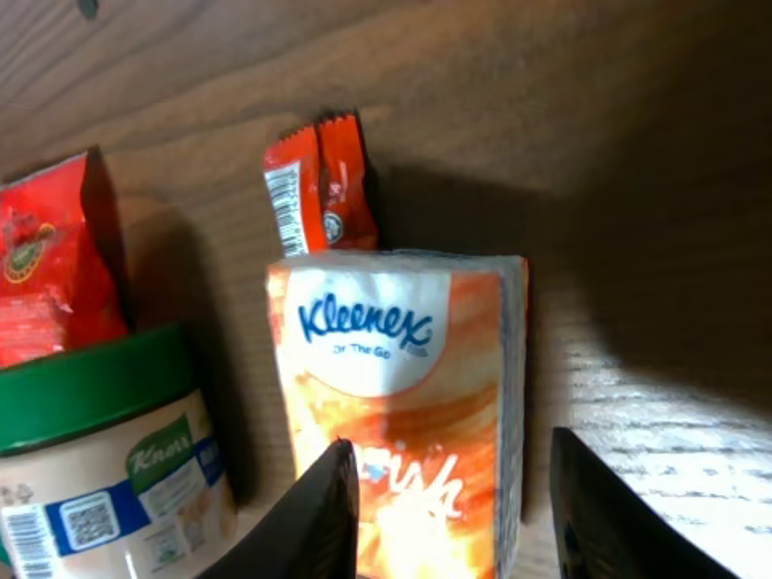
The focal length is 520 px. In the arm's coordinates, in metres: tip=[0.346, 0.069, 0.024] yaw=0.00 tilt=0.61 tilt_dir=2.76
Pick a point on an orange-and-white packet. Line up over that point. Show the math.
Orange-and-white packet: at (398, 324)
Where the gripper would land: (461, 460)
Gap right in the picture ≈ -0.011 m
Gap up in the picture ≈ 0.027 m
Picture right, in the arm's axes = (cos(yaw), sin(yaw)) = (cos(0.00), sin(0.00)) = (1.000, 0.000)
Picture up, in the arm's axes = (-sin(yaw), cos(yaw)) = (0.000, 1.000)
Move = gap right × picture right + gap up × picture up = -0.011 × (1.000, 0.000) + 0.027 × (0.000, 1.000) = (-0.011, 0.027) m
New position = tip + move = (0.346, 0.069) + (-0.011, 0.027) = (0.335, 0.096) m
Length of the move = √((-0.011)² + 0.027²) = 0.029 m
Lined up already (within 0.02 m)? 0.029 ≥ 0.02, so no
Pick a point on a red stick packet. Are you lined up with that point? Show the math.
Red stick packet: at (314, 161)
Where the gripper would land: (461, 460)
Gap right in the picture ≈ -0.056 m
Gap up in the picture ≈ 0.057 m
Picture right, in the arm's axes = (cos(yaw), sin(yaw)) = (cos(0.00), sin(0.00)) = (1.000, 0.000)
Picture up, in the arm's axes = (-sin(yaw), cos(yaw)) = (0.000, 1.000)
Move = gap right × picture right + gap up × picture up = -0.056 × (1.000, 0.000) + 0.057 × (0.000, 1.000) = (-0.056, 0.057) m
New position = tip + move = (0.346, 0.069) + (-0.056, 0.057) = (0.290, 0.126) m
Length of the move = √((-0.056)² + 0.057²) = 0.080 m
Lined up (within 0.02 m)? 0.080 ≥ 0.02, so no
